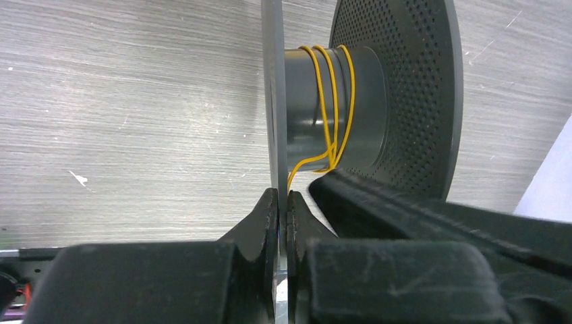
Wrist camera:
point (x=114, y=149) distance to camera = 33.5 cm
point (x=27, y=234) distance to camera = 34.9 cm
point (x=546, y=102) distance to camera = 50.3 cm
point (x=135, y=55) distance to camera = 30.2 cm
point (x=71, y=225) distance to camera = 35.9 cm
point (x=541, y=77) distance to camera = 47.5 cm
